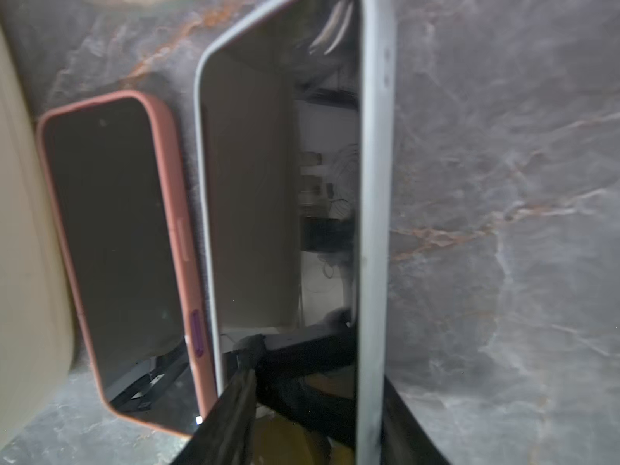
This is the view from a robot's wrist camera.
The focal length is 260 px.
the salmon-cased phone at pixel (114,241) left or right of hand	Left.
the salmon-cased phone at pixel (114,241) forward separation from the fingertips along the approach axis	0.045 metres.
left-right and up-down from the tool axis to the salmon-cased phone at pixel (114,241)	0.093 metres to the left / 0.029 metres up.
